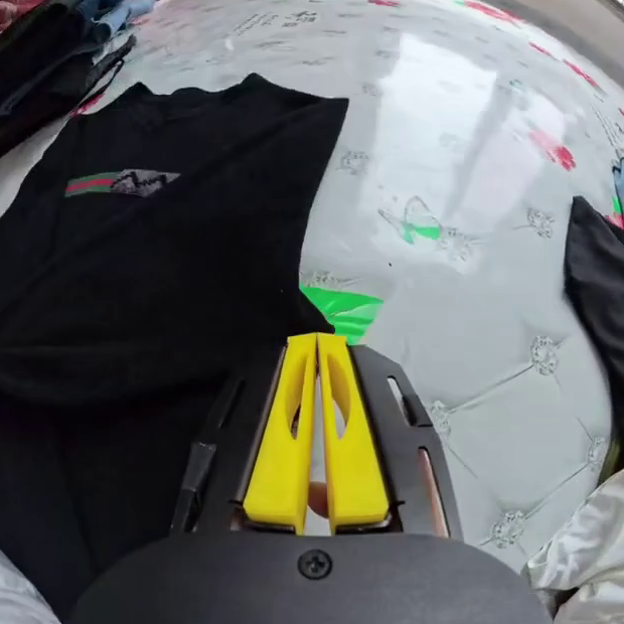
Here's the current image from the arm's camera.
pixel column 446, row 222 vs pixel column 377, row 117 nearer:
pixel column 446, row 222
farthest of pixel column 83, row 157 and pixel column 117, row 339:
pixel column 83, row 157
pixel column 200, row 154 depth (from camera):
27.6 cm
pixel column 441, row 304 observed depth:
21.9 cm
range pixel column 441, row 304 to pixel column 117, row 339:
27.8 cm
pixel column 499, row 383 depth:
19.6 cm
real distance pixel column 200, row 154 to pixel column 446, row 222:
26.5 cm
